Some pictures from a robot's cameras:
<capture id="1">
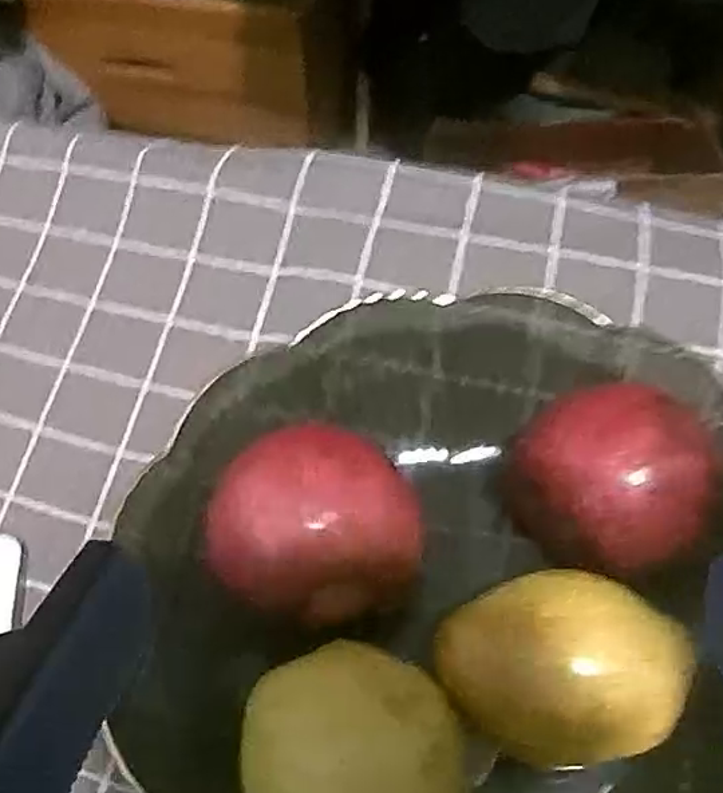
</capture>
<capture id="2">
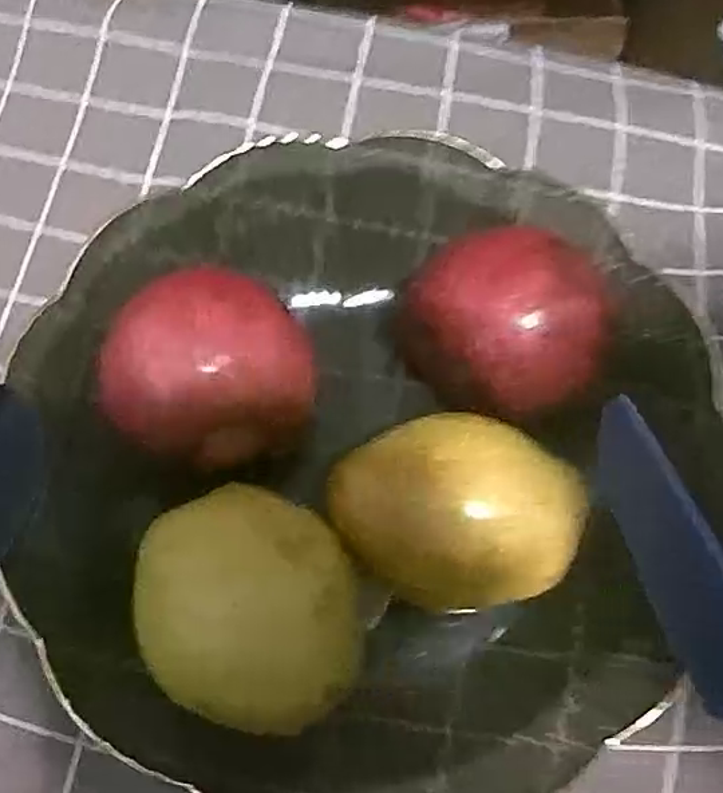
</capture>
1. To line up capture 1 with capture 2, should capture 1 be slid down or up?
Up.
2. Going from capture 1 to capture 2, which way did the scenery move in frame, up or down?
Up.
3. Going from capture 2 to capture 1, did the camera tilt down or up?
Up.
